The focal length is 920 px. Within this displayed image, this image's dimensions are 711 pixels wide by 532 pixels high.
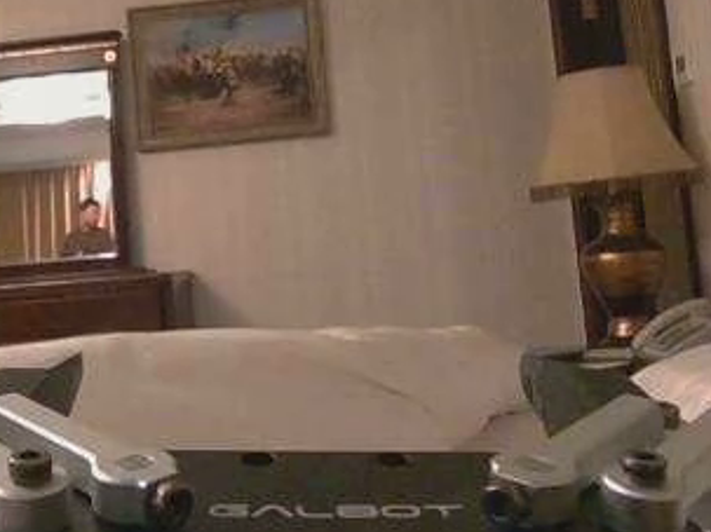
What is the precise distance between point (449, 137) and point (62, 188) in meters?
1.54

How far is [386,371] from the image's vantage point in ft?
3.73

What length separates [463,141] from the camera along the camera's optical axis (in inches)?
142.67

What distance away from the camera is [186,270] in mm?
3607

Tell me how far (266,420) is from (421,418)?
27.1 centimetres

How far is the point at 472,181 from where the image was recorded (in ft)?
11.90

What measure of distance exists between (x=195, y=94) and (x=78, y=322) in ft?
3.38

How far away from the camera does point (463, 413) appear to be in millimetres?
1333

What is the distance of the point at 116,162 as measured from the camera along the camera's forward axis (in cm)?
355.2

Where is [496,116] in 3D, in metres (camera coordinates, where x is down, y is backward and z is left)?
(-0.593, -3.624, -0.546)

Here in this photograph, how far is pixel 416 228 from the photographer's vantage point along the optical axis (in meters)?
3.63

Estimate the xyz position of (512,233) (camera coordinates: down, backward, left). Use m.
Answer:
(-0.135, -3.633, -0.599)

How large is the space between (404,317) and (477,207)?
0.51 m

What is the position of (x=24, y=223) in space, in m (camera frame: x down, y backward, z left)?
(-0.164, -3.542, 1.313)

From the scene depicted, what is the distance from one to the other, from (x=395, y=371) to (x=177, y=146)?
261.9cm

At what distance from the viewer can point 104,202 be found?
3557mm

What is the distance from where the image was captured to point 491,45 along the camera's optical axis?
11.875 feet
